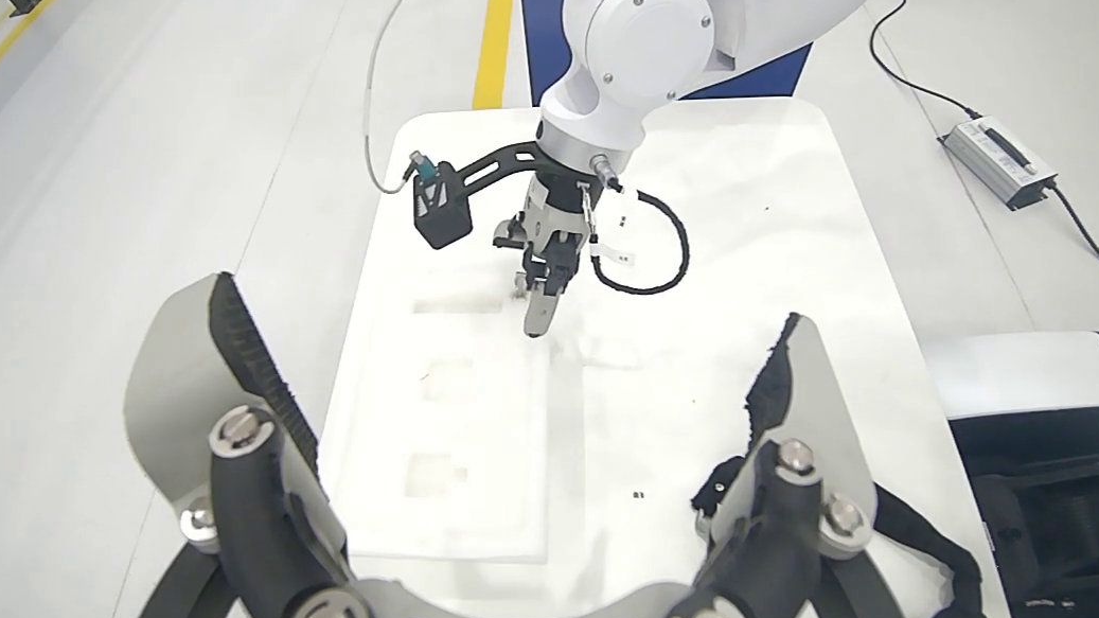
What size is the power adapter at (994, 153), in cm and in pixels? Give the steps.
True span ≈ 28.3 cm
Endpoints: (961, 123), (1042, 198)
Apparent span = √((1042 − 961)² + (198 − 123)²) = 110 px
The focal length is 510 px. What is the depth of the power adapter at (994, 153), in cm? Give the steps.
Distance from the camera = focal length × true span ÷ apparent span = 510 × 28.3 ÷ 110 = 131.2 cm
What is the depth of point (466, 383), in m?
0.49
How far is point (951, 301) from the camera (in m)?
1.15
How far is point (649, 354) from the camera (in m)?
0.52
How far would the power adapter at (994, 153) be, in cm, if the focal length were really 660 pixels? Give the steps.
Distance from the camera = focal length × true span ÷ apparent span = 660 × 28.3 ÷ 110 = 169.8 cm
